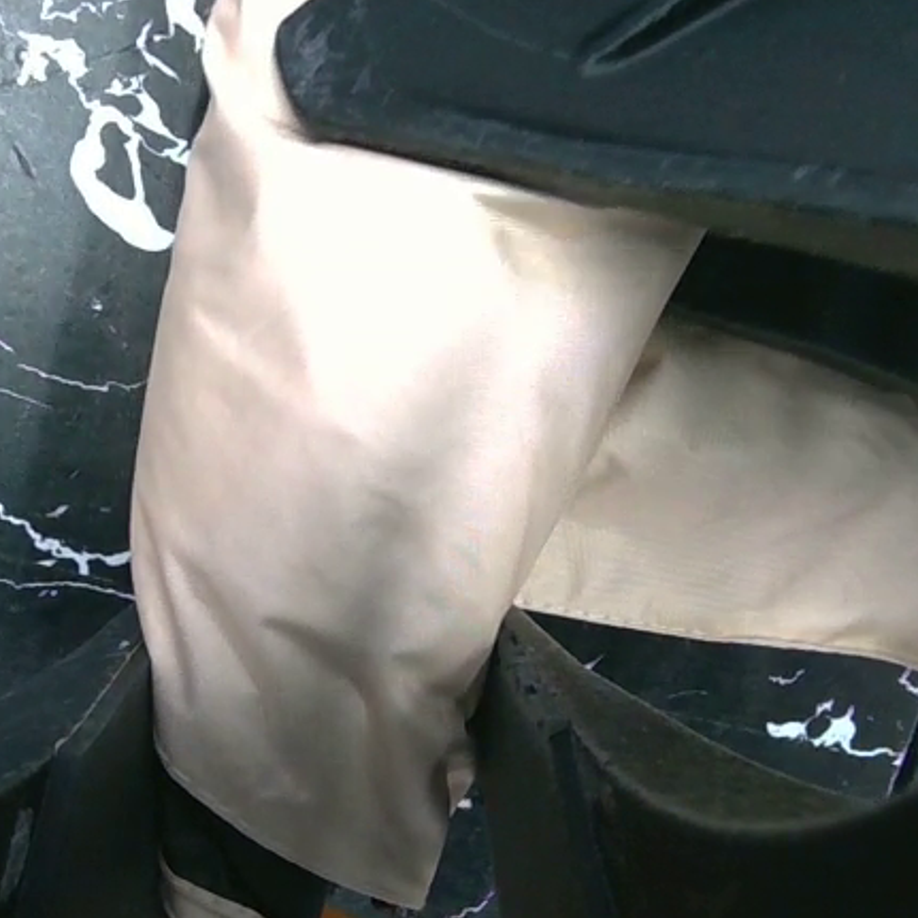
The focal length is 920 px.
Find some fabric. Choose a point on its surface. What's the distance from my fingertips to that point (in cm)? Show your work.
Where the fingertips would meet: pixel (331, 606), depth ~ 14.9 cm
Fabric: pixel (446, 444), depth ~ 10.3 cm
Forward = object depth - fingertip depth = 10.3 - 14.9 = -4.6 cm
Right of the fingertips ~ 1.4 cm
Down from the fingertips ~ -2.3 cm
Total distance = sqrt(forward**2 + right**2 + down**2) = sqrt((-4.6)**2 + 1.4**2 + (-2.3)**2) = 5.3 cm
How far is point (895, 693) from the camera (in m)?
0.213
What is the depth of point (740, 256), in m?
0.127
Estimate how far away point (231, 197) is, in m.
0.104
